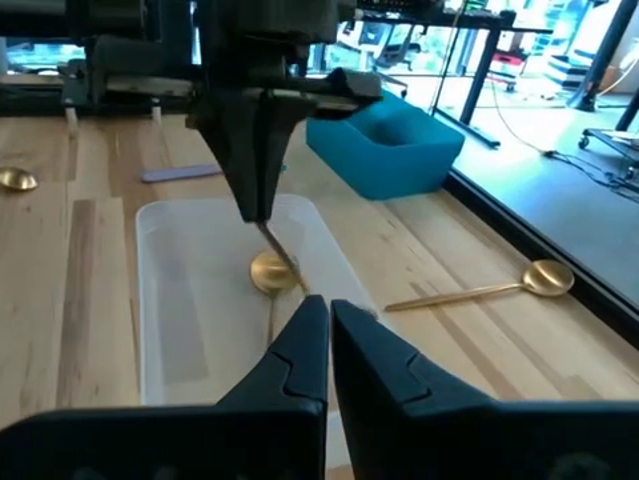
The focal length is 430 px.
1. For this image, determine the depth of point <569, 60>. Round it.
That's 4.1 meters.
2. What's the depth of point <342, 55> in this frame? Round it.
Looks like 3.4 meters.
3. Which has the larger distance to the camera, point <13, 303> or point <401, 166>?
Point <401, 166> is deeper.
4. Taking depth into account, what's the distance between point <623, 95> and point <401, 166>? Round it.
Straight line: 4.6 meters.
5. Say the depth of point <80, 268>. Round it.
Approximately 0.3 meters.
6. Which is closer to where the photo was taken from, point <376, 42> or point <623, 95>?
Point <376, 42>, by the look of it.
